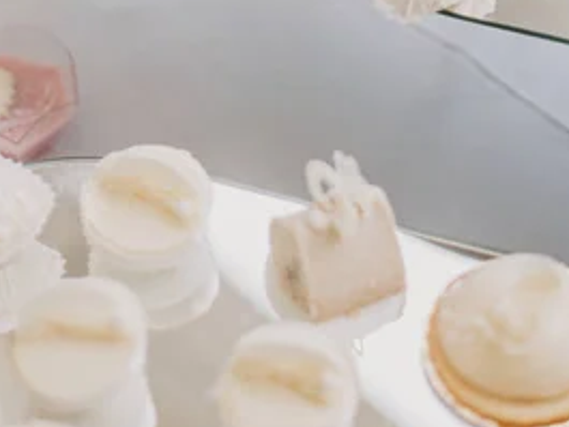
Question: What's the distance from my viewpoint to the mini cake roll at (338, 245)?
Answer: It's roughly 85.2 cm from the lens.

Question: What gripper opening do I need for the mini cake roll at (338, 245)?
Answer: That'd be about 4.2 cm.

